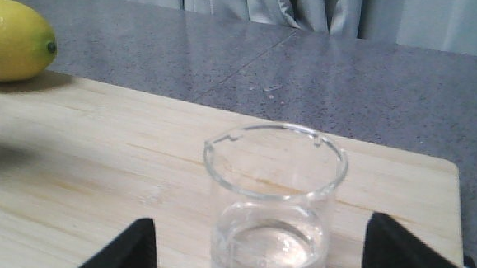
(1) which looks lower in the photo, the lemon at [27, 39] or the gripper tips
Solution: The gripper tips are lower in the photo.
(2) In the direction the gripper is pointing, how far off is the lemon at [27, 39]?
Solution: Around 20.6 centimetres forward.
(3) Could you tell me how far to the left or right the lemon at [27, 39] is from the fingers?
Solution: Approximately 17.1 centimetres left.
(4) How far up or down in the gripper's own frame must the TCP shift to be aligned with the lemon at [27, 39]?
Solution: Move 3.1 centimetres up.
